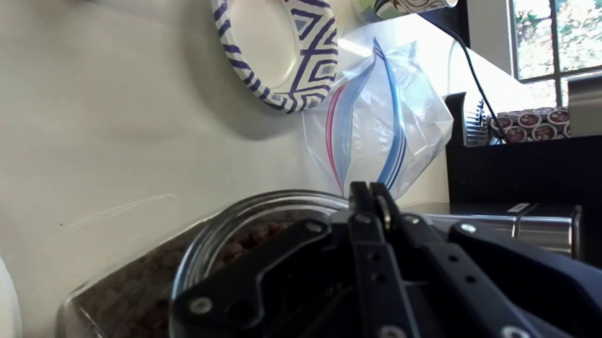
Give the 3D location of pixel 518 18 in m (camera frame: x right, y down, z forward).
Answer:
(2.475, -1.750, 3.974)

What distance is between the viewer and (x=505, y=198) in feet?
2.158

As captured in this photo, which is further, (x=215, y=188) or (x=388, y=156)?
(x=388, y=156)

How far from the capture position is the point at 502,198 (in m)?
0.661

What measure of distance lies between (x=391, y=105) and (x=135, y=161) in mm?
239

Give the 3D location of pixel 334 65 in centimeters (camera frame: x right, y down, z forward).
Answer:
(3.2, -10.8, 35.3)

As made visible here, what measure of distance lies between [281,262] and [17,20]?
0.659 feet

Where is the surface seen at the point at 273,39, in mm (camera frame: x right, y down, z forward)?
(-29, -128, 336)

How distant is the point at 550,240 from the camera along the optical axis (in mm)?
352

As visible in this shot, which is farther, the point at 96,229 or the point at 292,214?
the point at 96,229

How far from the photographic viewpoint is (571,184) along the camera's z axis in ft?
1.943

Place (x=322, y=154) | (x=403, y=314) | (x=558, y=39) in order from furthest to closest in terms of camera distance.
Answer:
(x=558, y=39)
(x=322, y=154)
(x=403, y=314)

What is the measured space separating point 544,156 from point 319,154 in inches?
19.07

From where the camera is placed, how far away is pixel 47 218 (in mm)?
192

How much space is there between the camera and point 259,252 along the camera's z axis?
4.19 inches

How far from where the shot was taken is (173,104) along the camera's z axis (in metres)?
0.253

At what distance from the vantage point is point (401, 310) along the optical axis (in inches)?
2.93

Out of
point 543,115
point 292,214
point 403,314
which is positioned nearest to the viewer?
point 403,314

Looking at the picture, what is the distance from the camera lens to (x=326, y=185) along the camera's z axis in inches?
15.22

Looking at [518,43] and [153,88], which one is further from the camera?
[518,43]

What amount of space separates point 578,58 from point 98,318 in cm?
485.9

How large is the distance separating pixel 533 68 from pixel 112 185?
15.773 ft

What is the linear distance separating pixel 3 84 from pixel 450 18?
444.3 cm
